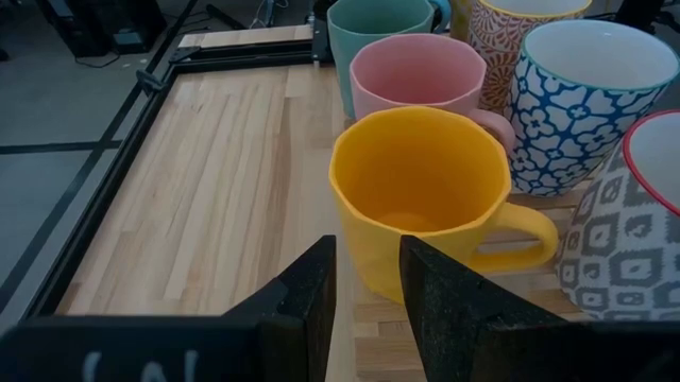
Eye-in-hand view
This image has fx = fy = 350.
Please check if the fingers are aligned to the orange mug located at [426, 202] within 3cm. No.
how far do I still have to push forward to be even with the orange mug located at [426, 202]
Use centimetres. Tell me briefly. Roughly 12.4cm.
